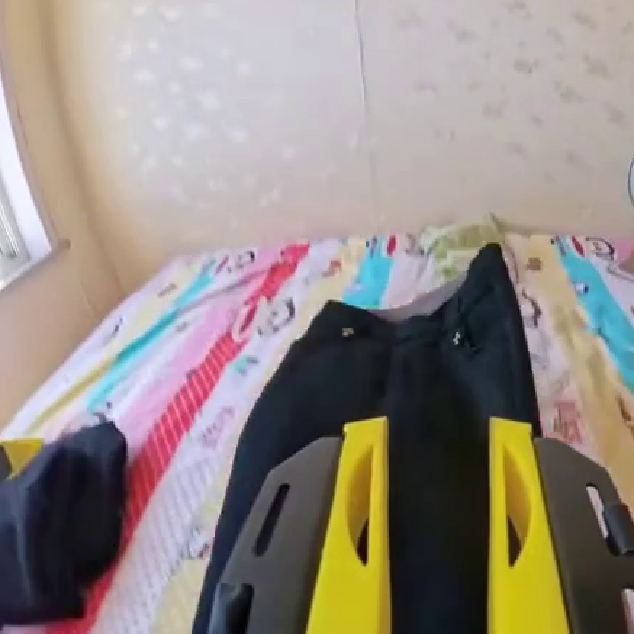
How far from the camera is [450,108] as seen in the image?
4.402 ft

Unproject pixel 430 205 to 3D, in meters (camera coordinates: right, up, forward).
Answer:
(0.411, 0.444, 1.528)

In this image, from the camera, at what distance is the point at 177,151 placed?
5.650 feet

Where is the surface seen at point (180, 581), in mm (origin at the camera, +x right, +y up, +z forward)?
(-228, -367, 513)

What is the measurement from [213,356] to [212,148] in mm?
1014

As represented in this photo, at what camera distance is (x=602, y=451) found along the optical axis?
52.2 cm

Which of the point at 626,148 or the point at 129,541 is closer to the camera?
the point at 129,541

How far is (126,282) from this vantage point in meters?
2.138

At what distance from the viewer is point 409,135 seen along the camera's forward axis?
1.435m

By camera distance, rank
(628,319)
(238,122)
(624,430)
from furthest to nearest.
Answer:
(238,122), (628,319), (624,430)

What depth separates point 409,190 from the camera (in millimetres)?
1528

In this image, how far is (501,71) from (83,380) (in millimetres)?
1648

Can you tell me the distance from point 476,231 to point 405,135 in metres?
0.454

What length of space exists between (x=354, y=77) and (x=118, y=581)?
158.6 centimetres

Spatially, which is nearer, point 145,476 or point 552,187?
point 145,476

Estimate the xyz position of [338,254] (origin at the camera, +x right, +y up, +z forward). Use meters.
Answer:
(0.075, 0.233, 1.540)

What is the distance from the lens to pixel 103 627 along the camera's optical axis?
0.457 metres

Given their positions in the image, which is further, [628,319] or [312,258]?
[312,258]

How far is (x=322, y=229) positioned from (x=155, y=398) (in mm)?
1001

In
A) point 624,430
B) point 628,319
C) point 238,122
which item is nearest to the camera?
point 624,430

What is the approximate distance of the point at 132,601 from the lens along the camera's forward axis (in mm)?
491

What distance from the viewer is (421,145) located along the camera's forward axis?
143.8cm

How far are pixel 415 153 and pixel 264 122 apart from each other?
1.937ft
